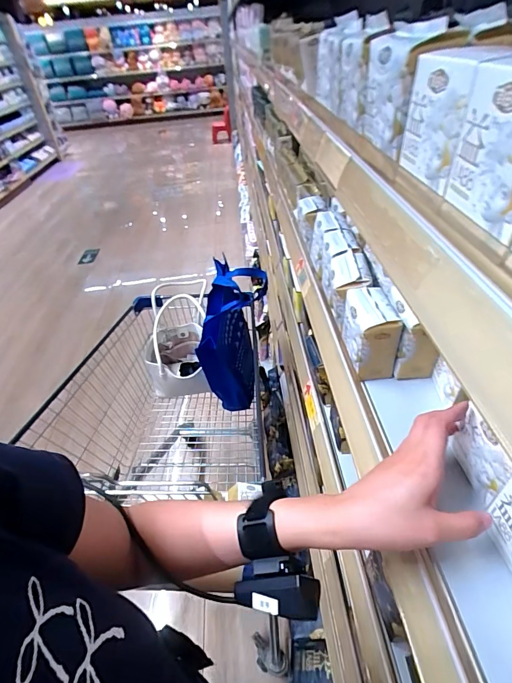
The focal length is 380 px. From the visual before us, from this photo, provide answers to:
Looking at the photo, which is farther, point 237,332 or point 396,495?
point 237,332

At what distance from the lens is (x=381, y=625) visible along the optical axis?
0.476 meters

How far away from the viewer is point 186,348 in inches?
52.17

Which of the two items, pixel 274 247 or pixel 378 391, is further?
pixel 274 247

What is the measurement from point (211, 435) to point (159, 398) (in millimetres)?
238

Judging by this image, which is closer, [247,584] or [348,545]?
[348,545]

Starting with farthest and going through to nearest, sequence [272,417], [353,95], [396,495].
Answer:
[272,417] > [353,95] > [396,495]

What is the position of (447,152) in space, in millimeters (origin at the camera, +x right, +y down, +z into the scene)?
(118, -117, 232)

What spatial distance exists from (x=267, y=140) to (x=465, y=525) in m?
1.362

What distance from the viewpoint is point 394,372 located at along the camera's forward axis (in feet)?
1.517

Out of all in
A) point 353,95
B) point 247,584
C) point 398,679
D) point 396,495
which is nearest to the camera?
point 396,495

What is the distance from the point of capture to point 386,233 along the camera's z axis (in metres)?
0.285

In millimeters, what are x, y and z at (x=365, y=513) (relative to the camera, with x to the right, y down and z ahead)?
(84, 131, 287)

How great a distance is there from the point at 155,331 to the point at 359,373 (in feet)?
2.888

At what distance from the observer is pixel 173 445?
1.183 metres

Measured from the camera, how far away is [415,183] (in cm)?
27.5

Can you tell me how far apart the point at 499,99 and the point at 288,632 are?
127.0 centimetres

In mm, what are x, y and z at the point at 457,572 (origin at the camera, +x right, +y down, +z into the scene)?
(165, 189, 307)

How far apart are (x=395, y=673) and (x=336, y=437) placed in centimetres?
31.6

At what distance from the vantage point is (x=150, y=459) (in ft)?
3.823

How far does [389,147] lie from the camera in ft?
0.981

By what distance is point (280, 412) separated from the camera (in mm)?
1438
